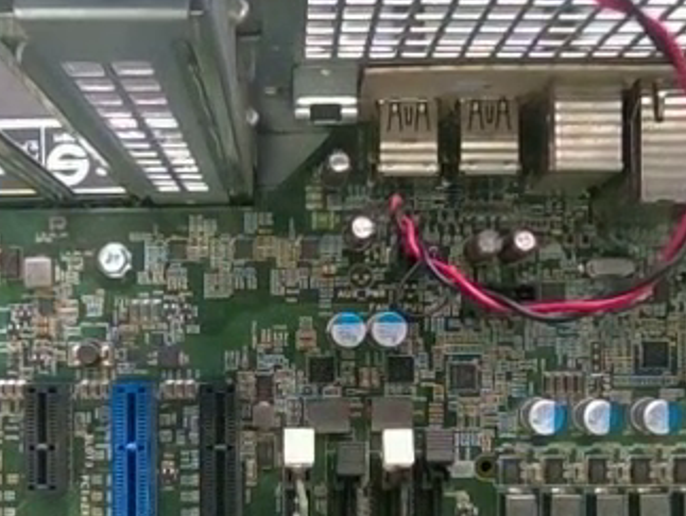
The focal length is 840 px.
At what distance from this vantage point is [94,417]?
0.194 m

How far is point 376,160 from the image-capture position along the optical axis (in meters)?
0.204

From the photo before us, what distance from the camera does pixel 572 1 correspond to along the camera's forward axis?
0.146 meters

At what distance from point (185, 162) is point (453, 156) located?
6.9 centimetres

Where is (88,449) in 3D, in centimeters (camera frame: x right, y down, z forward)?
(-6.1, 4.6, 19.3)

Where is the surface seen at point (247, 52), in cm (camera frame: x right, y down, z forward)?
(-1.7, -3.6, 15.3)

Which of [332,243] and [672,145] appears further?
[332,243]

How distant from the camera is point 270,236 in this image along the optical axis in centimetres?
20.3

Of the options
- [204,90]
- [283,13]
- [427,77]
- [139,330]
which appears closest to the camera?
[204,90]

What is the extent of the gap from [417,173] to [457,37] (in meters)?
0.036

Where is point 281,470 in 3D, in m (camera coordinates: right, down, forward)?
(-0.015, 0.051, 0.195)

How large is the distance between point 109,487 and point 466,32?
127mm

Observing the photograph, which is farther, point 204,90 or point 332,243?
point 332,243

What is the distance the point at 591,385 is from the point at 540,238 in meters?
0.037

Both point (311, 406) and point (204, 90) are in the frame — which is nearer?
point (204, 90)

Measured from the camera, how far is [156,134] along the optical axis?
0.471 ft

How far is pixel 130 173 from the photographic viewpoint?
17.0 centimetres

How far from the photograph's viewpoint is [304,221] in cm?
20.4

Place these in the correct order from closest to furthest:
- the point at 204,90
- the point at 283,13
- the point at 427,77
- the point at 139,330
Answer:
the point at 204,90 → the point at 283,13 → the point at 427,77 → the point at 139,330

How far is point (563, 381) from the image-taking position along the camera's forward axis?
202mm

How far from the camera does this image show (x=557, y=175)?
0.186m

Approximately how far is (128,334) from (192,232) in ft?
0.095

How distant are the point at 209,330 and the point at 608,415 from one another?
95 millimetres
